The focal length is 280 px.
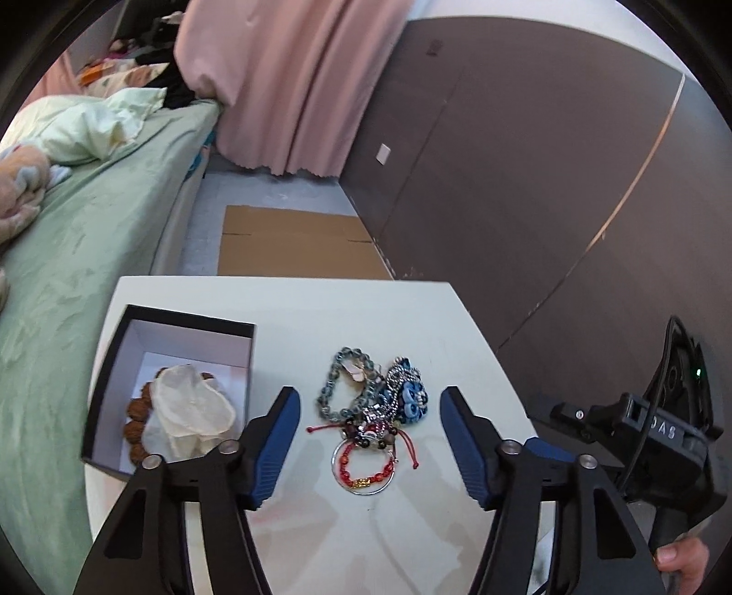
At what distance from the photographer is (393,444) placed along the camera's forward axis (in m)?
0.22

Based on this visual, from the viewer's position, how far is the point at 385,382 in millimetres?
243

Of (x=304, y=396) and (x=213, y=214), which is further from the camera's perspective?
(x=213, y=214)

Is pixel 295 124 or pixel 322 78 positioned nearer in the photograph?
pixel 322 78

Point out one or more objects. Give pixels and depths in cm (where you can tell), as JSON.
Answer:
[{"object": "white table", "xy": [320, 311], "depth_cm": 28.8}, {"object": "grey bead bracelet", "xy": [331, 389]}, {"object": "dark wall", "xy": [526, 160], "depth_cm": 56.7}, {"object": "cream pouch", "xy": [192, 414], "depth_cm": 14.6}, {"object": "brown bead bracelet", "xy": [137, 412]}, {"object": "black box", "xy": [117, 366]}]

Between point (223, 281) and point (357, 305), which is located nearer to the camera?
point (223, 281)

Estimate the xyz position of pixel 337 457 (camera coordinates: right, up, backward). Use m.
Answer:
(-0.023, -0.107, -0.197)

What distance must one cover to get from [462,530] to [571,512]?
18.5 centimetres

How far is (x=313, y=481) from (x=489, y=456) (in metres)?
0.15

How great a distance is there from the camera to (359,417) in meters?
0.22

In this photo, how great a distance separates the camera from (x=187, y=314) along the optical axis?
0.17 m

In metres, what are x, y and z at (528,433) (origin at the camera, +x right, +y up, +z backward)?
(0.186, -0.133, -0.269)

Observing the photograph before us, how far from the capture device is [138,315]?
150mm

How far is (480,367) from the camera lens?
31.4cm

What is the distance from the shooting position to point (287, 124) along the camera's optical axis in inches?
44.29

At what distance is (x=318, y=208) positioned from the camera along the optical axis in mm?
1328

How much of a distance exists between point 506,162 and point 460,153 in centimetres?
19.8

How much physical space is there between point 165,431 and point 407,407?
185mm
